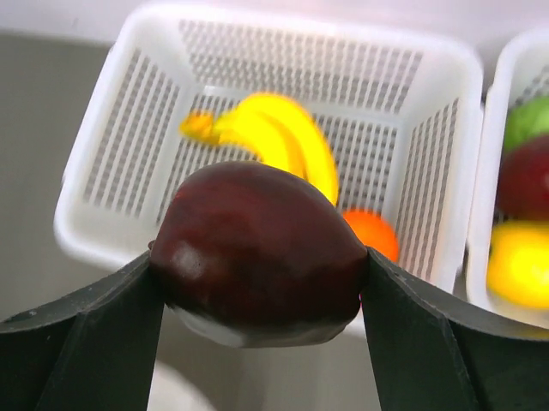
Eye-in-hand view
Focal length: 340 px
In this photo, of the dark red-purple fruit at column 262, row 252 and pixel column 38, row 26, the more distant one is pixel column 38, row 26.
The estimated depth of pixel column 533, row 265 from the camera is 10.5 inches.
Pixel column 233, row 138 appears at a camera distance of 14.0 inches.
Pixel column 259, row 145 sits 13.0 inches from the camera.
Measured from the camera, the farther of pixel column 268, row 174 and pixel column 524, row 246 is pixel column 524, row 246.
